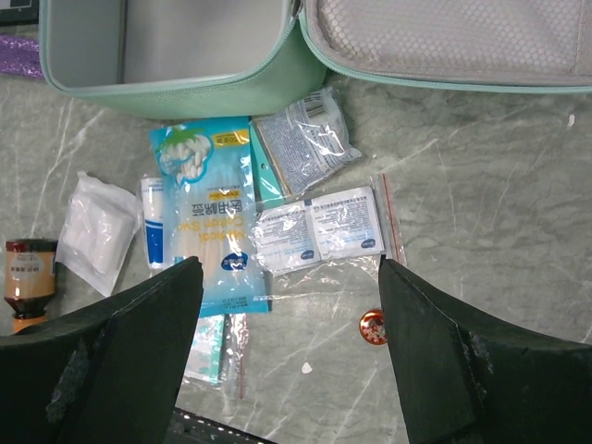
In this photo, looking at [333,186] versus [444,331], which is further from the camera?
[333,186]

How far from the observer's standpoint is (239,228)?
0.31 meters

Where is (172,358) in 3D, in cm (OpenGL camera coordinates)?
(-4.1, -4.3, -11.3)

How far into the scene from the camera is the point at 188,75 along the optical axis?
335 millimetres

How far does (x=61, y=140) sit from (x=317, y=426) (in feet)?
1.32

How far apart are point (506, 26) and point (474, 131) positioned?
6.9cm

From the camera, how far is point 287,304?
12.14 inches

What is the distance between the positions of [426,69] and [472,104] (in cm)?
6.8

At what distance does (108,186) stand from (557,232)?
396 mm

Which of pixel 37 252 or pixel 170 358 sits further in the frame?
pixel 37 252

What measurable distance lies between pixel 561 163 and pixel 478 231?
0.07 m

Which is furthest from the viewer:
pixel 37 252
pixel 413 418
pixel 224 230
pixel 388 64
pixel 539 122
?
pixel 37 252

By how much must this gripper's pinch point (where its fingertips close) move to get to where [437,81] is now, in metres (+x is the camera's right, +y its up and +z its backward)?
(0.083, 0.098, -0.059)

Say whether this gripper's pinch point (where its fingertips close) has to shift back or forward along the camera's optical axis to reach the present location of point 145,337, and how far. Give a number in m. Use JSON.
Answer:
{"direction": "back", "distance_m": 0.054}

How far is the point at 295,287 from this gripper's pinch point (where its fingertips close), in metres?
0.16

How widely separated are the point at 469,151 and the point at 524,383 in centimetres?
23.5

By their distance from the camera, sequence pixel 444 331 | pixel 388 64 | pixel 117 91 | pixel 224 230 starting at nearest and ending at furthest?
1. pixel 444 331
2. pixel 388 64
3. pixel 117 91
4. pixel 224 230

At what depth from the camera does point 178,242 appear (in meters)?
0.32

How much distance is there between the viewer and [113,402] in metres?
0.08

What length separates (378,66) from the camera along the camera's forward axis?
8.17 inches

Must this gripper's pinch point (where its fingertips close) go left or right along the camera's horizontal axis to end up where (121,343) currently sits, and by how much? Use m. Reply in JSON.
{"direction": "left", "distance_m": 0.036}

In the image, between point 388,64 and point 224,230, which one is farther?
point 224,230

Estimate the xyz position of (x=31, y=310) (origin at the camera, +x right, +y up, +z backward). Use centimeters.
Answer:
(-29.1, -9.7, -38.5)

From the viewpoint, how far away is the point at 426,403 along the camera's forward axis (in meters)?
0.09

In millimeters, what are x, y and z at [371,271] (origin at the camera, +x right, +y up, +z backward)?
(53, -40, -282)

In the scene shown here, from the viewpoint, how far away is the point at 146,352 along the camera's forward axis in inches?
3.76

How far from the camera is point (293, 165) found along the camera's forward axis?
0.947ft
